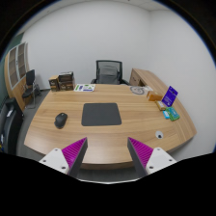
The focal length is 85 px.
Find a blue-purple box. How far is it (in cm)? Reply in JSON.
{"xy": [171, 95], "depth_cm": 65.4}
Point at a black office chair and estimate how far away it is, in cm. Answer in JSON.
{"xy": [110, 72], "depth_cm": 117.9}
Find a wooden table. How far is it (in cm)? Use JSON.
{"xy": [116, 137], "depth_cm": 45.8}
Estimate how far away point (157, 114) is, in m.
0.620
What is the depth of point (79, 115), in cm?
54.9
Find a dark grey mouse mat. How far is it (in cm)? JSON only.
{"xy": [100, 115], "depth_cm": 56.5}
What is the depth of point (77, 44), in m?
1.347
